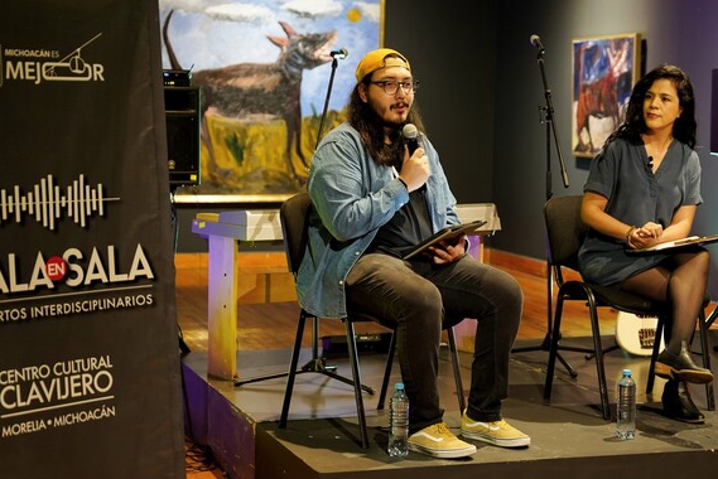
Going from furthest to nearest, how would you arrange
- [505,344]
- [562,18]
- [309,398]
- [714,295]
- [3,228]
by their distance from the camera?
[562,18] > [714,295] > [309,398] > [505,344] > [3,228]

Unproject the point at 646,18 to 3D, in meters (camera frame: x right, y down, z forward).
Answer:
(1.90, -1.47, 7.50)

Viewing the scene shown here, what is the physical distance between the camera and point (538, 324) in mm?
6652

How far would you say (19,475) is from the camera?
2326 mm

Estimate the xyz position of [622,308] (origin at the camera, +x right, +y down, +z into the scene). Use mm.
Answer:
(934, 244, 4010)

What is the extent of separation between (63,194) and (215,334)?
88.1 inches

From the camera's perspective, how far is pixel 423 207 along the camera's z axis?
3.83 metres

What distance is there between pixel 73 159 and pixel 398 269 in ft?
4.57

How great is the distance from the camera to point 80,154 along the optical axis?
7.83 feet

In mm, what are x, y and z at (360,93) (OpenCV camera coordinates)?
(4, -485, 3782)

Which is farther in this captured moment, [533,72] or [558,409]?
[533,72]

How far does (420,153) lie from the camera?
11.9 feet

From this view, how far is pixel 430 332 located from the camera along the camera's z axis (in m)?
3.42

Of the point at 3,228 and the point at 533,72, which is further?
the point at 533,72

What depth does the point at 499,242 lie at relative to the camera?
31.3ft

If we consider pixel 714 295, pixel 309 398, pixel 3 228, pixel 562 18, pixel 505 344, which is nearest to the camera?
pixel 3 228

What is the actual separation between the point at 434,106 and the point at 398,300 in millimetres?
6111

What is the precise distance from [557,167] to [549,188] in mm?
3302

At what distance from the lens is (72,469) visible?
239 centimetres

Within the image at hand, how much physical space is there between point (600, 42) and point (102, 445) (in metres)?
6.27

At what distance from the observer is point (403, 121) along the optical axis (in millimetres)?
3760

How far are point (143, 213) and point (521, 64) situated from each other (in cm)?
700
